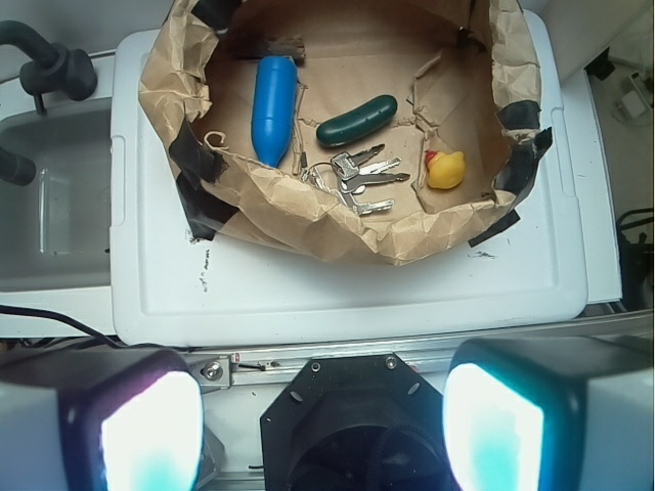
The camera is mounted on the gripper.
Q: How broad is the yellow duck at (x=447, y=169), in cm?
A: about 3.1 cm
Q: Compute the norm of the vector from the brown paper bowl at (x=308, y=219) to the blue pin at (x=273, y=107). In cm, please.
A: about 14.3 cm
Q: How distant is the white lid at (x=338, y=287) from the dark green capsule at (x=357, y=120), in cm?
A: about 14.3 cm
